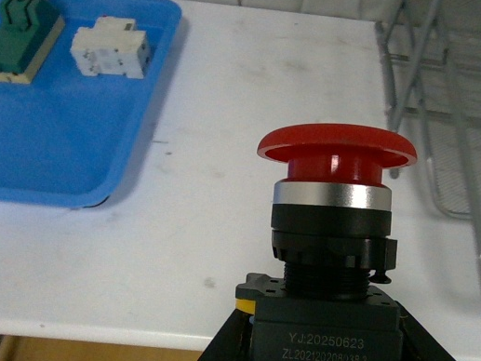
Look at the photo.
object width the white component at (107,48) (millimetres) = 87
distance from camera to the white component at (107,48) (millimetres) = 432
